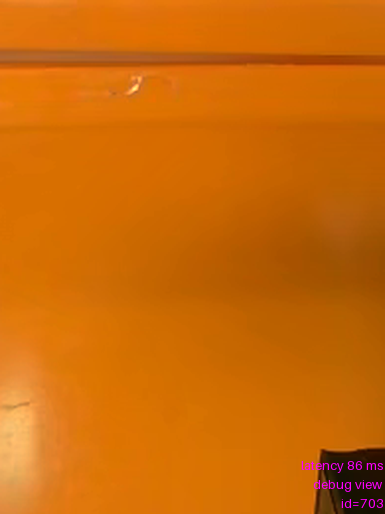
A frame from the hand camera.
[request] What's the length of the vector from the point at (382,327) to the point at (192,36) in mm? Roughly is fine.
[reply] 156 millimeters
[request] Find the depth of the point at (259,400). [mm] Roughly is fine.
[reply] 305 millimeters
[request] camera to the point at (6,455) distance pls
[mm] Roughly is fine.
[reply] 304 millimeters
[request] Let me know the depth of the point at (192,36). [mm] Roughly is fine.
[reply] 179 millimeters
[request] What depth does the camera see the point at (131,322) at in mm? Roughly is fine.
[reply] 284 millimeters
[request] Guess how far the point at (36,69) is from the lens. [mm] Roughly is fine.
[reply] 179 millimeters
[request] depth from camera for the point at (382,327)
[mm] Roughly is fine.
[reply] 296 millimeters
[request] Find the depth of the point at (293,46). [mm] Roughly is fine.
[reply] 182 millimeters
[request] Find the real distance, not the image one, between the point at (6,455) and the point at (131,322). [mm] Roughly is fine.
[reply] 72 millimeters
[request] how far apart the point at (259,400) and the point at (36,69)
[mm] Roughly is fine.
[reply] 170 millimeters
